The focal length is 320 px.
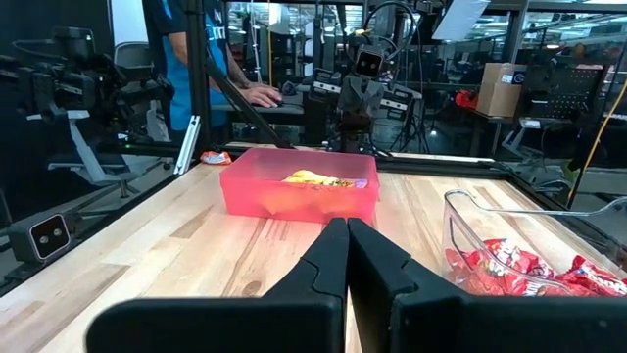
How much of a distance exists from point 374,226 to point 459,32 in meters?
3.370

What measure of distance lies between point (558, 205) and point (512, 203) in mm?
73

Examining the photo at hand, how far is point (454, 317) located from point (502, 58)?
402.1 centimetres

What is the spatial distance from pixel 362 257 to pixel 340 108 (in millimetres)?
503

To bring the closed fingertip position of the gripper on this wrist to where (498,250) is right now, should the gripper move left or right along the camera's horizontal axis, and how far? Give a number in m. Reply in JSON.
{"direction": "right", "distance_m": 0.184}

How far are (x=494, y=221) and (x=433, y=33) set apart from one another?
311.5cm

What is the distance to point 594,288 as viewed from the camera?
13.66 inches

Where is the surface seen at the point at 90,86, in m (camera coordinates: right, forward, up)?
(-0.484, 0.665, 0.189)

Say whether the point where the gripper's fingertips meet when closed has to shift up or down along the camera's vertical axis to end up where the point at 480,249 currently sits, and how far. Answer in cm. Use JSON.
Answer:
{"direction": "down", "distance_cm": 5.7}

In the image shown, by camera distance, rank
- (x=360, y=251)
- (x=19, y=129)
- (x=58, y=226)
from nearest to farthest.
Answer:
(x=360, y=251) < (x=58, y=226) < (x=19, y=129)

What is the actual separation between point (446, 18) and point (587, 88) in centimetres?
147.2

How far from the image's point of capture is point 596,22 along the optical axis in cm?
326.2

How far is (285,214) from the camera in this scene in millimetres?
506

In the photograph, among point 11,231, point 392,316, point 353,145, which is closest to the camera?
point 392,316

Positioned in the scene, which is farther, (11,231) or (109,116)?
(109,116)

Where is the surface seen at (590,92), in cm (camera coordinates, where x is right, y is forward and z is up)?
(176.0, 205.1, 54.5)

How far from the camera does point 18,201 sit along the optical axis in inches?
75.99

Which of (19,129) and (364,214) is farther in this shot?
(19,129)

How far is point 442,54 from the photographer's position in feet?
11.261

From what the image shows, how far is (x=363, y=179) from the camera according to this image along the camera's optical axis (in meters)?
0.635

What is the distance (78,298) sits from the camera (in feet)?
1.074

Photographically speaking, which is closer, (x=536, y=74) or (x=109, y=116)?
(x=109, y=116)

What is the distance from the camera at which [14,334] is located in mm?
283

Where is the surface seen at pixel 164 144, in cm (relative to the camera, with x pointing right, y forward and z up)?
(-40.5, 82.3, 8.3)

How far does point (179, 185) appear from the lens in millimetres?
620

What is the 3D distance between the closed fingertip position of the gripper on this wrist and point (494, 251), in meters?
0.303

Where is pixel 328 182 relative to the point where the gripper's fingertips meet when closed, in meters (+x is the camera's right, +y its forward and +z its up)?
(0.006, 0.484, 0.007)
